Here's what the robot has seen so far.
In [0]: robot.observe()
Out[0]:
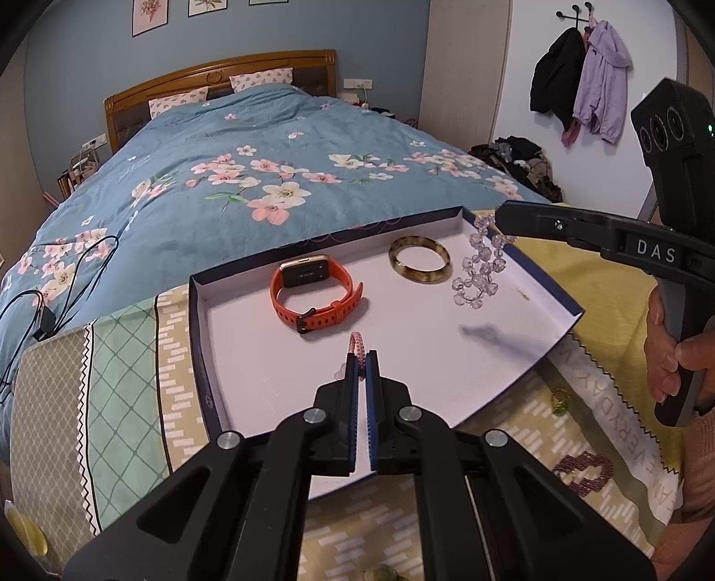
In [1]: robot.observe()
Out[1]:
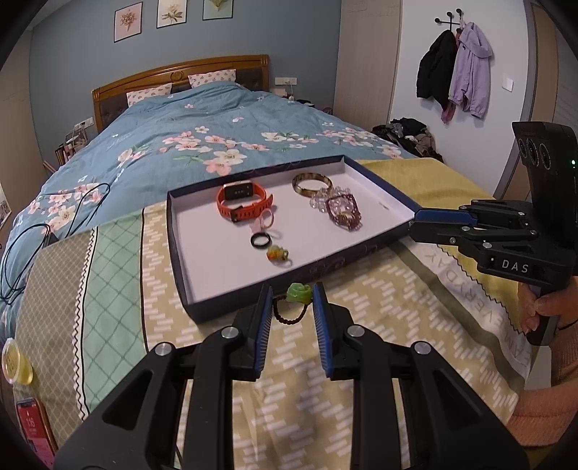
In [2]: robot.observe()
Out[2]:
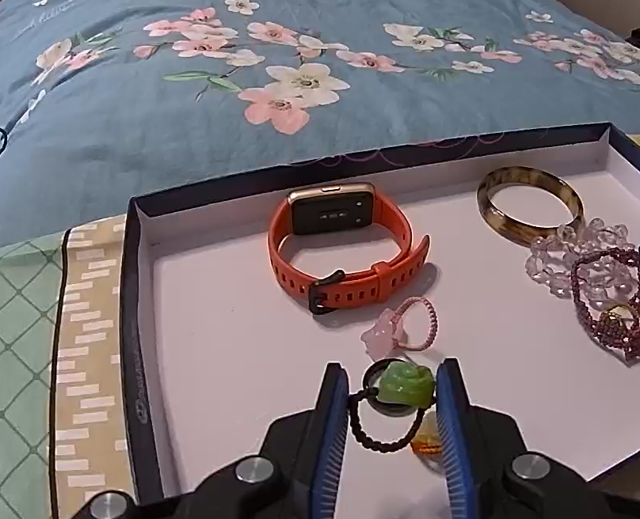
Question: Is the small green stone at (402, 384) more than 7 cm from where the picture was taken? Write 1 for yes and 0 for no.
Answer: 1

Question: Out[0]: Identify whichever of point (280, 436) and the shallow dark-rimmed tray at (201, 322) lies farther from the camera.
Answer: shallow dark-rimmed tray at (201, 322)

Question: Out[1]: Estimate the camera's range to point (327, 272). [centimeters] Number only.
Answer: 21.1

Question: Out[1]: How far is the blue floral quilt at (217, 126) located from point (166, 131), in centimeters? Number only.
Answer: 22.8

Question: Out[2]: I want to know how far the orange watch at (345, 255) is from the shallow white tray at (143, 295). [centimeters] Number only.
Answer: 9.6

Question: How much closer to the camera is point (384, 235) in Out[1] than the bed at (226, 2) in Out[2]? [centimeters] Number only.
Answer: 52.1

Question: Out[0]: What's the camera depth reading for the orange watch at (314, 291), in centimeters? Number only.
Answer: 23.4

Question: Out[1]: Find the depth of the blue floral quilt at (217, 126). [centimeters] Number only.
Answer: 84.7

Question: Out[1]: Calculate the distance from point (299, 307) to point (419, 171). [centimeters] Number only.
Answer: 42.5

